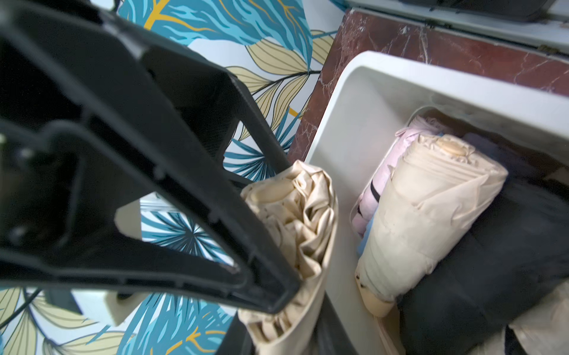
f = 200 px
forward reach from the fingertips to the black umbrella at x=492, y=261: 2.5 centimeters
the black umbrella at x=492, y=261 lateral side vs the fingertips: right
